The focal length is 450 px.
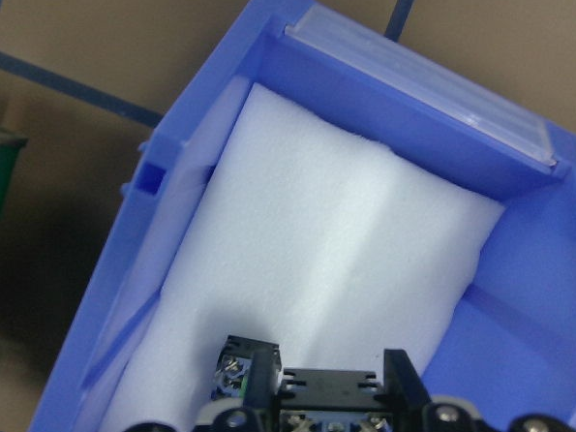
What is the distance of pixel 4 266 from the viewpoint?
0.963 ft

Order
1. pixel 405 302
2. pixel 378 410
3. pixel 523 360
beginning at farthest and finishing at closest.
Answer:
pixel 405 302 → pixel 523 360 → pixel 378 410

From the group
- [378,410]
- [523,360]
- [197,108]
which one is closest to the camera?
[378,410]

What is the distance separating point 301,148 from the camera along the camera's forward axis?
269mm

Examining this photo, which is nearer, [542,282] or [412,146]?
[542,282]

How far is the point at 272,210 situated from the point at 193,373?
0.373ft

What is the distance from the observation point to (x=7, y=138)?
222 mm

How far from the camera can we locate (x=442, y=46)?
0.292 metres

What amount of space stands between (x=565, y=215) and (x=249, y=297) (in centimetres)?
18.3

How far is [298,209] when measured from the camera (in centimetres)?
27.3

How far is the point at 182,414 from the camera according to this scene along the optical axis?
0.285 m

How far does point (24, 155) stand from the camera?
285 millimetres

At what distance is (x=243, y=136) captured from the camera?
0.869ft

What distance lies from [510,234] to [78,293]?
27.5 centimetres

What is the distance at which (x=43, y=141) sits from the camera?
285mm

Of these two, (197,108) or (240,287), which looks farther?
(240,287)

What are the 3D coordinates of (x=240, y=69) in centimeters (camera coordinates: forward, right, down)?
(19.9, -2.1, -6.5)

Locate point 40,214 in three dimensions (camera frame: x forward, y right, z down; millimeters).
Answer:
(290, -159, -1)

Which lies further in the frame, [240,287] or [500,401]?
[240,287]

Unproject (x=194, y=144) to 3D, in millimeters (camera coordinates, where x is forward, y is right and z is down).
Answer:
(173, -36, -27)

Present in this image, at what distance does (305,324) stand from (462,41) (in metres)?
0.210

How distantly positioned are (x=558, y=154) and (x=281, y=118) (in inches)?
6.15

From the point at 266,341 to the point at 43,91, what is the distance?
0.209m
